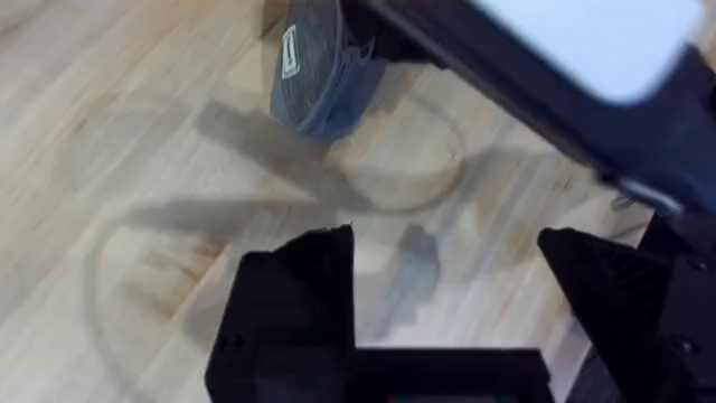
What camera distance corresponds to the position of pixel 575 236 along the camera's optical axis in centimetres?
18.2

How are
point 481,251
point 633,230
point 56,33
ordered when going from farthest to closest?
point 633,230, point 481,251, point 56,33

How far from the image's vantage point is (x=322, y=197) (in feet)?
1.208

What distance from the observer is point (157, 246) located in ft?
1.071

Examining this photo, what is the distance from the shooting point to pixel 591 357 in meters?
0.429

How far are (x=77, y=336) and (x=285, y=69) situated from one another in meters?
0.259

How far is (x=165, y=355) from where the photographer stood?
319mm

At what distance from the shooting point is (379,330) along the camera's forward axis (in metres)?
0.369

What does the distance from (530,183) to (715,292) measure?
0.987 ft

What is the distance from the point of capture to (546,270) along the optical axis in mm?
424

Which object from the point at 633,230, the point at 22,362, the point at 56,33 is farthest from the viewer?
the point at 633,230

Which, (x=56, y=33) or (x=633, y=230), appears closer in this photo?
(x=56, y=33)

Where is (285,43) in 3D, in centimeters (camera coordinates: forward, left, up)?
(33.5, 5.7, 13.3)

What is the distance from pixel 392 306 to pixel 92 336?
242 millimetres

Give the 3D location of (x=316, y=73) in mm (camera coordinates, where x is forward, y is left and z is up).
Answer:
(311, 30, 101)

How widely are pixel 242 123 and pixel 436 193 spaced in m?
0.193

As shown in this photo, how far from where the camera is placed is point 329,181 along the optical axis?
14.62 inches

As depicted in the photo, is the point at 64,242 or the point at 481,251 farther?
the point at 481,251

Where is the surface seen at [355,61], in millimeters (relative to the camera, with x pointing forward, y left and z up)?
(295, 0, 105)

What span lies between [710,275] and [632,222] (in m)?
0.366

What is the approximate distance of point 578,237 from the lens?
0.181 metres

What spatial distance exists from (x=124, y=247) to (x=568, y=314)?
1.400 feet

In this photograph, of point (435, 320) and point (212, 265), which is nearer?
point (212, 265)
